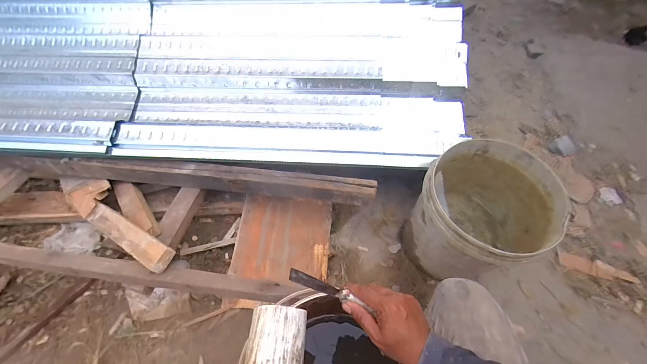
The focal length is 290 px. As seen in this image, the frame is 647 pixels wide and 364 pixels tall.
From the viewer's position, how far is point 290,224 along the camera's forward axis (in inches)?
36.50

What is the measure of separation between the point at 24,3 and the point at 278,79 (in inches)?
38.07

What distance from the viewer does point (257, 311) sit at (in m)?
0.444

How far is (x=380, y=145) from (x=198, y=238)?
0.677m

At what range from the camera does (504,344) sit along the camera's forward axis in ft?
1.576

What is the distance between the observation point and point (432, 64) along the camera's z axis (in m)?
0.969

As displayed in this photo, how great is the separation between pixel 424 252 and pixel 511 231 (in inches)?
9.30

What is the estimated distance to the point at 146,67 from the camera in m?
0.935

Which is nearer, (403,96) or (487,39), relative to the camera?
(403,96)

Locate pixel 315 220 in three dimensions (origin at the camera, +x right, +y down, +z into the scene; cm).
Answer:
(-2.7, 12.6, 93.3)

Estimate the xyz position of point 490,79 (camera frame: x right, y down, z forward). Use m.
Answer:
(0.860, -0.529, 1.476)

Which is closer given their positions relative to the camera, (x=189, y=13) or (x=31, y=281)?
(x=31, y=281)

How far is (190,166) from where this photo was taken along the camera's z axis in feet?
2.775

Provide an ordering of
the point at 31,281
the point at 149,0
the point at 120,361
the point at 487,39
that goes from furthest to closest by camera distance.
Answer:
1. the point at 487,39
2. the point at 149,0
3. the point at 31,281
4. the point at 120,361

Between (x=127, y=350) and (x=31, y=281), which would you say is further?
(x=31, y=281)

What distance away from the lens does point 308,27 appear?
3.535 feet

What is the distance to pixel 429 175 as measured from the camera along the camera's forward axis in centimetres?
70.4

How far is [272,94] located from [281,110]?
6.0cm

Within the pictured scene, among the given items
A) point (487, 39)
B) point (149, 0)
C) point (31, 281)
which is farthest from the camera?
point (487, 39)

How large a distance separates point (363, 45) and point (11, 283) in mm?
1346

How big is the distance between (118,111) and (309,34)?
28.03 inches

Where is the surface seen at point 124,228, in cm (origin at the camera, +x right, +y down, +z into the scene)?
(-51.6, 12.0, 74.1)

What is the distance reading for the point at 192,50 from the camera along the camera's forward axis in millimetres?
946
